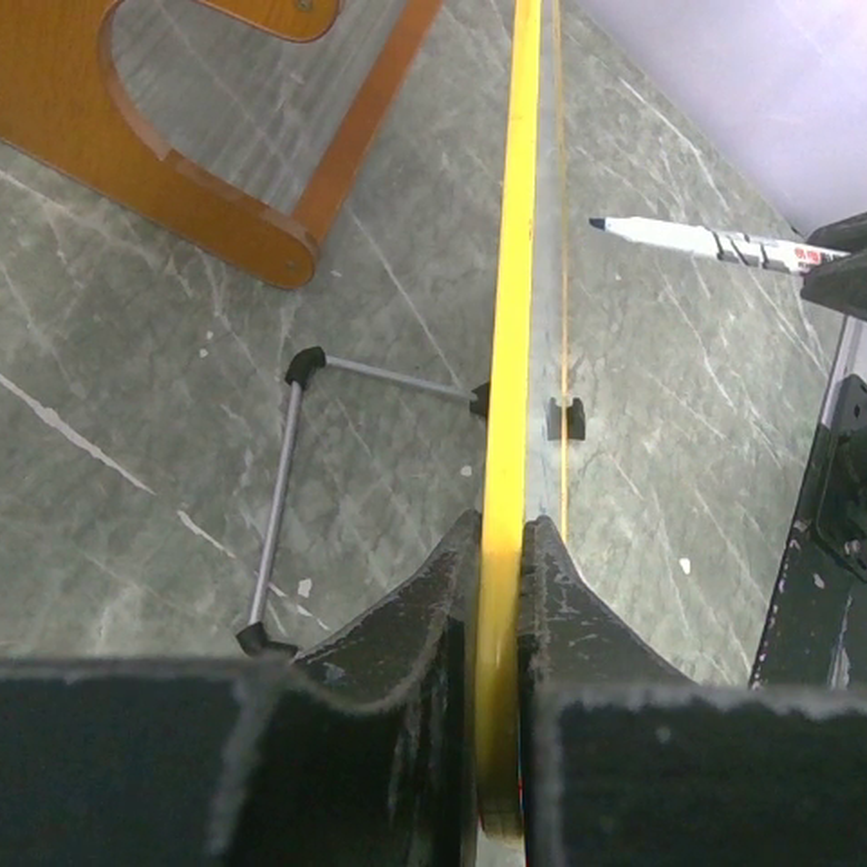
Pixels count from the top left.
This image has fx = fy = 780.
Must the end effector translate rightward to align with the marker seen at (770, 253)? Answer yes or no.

yes

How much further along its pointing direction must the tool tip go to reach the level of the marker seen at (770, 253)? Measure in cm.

Around 12.2 centimeters to go.

